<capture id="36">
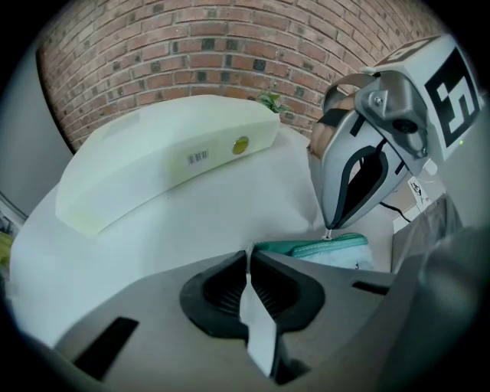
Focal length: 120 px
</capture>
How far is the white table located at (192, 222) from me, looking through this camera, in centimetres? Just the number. 11.7
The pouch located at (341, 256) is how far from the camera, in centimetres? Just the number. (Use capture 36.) 10.1
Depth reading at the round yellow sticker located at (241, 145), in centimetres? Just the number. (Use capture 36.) 15.7
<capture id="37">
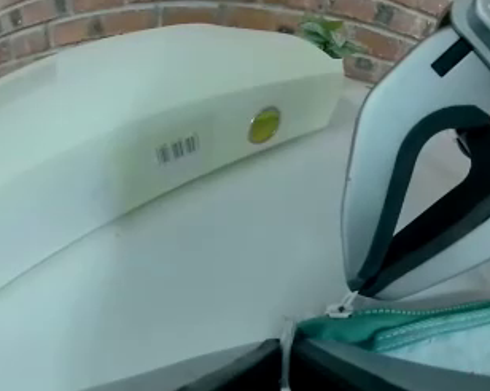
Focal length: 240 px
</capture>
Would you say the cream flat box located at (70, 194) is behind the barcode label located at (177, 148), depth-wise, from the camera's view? No.
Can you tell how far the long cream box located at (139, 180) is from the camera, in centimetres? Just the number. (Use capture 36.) 9.2
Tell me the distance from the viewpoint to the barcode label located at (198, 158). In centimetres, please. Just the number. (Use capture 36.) 12.5
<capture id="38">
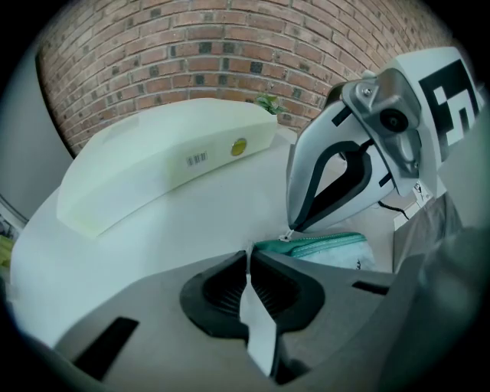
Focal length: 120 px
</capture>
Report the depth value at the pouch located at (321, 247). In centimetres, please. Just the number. 10.2
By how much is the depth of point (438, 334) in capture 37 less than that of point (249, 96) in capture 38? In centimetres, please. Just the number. 28.8
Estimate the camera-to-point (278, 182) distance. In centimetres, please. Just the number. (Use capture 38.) 17.4
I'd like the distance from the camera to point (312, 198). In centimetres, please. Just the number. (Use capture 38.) 9.0
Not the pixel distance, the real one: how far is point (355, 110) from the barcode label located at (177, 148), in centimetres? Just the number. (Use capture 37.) 23.5
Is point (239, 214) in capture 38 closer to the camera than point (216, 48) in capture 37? Yes.
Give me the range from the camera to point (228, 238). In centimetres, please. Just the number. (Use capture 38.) 11.6
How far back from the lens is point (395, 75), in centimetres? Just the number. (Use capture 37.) 7.4
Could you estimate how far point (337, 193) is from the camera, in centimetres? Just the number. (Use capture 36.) 8.9
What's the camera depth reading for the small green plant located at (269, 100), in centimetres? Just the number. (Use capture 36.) 24.1
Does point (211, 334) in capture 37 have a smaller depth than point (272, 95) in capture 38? Yes.
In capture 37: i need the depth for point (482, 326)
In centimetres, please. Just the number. 8.2
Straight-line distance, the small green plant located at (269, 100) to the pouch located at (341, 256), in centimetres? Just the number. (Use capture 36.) 34.4
